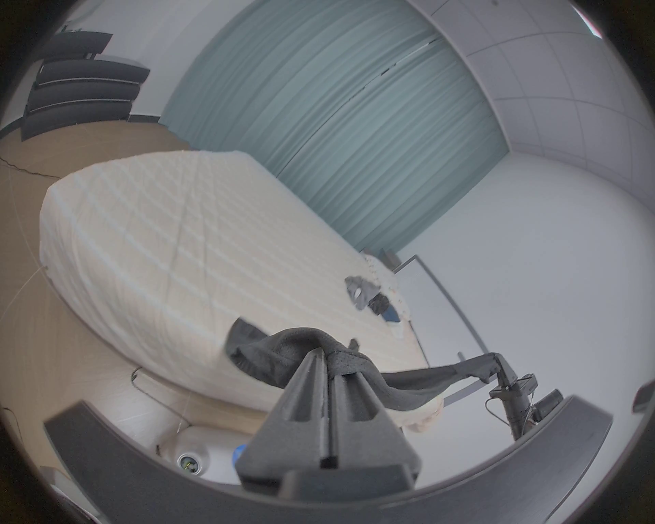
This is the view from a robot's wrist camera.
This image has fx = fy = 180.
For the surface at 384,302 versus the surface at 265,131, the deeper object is the surface at 265,131.
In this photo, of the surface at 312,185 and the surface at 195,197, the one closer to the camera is the surface at 195,197.
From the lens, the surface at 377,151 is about 1.57 meters away.
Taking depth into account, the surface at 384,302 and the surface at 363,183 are 1.27 meters apart.
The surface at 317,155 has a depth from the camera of 1.58 meters.
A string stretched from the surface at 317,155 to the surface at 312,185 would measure 0.30 meters.
